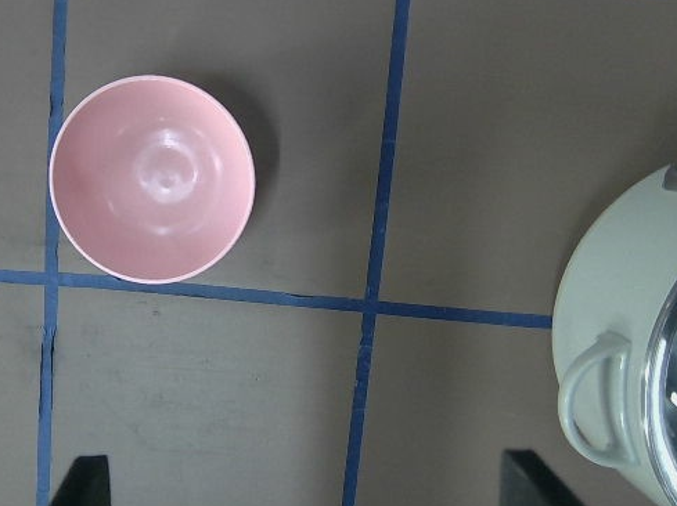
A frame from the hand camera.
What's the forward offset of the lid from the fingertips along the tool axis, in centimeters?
17.2
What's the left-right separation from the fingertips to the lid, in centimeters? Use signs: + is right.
20.7
